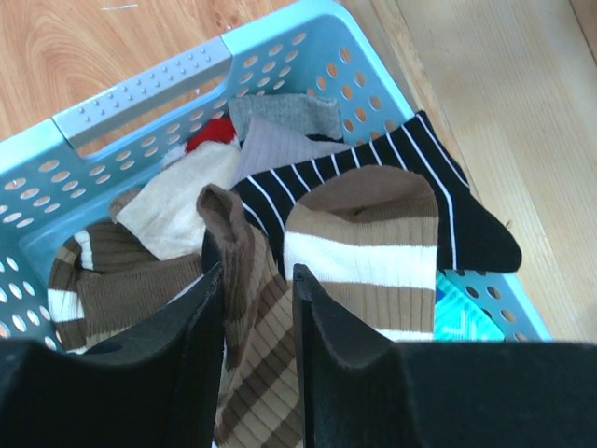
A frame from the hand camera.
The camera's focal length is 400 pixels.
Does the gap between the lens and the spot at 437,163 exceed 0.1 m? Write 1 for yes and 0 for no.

1

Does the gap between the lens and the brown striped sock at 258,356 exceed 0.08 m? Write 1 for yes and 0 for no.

1

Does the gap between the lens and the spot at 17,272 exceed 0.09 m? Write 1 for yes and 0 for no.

1

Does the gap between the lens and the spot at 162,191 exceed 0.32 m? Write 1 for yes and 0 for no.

0

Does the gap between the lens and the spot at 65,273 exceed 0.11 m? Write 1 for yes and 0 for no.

1

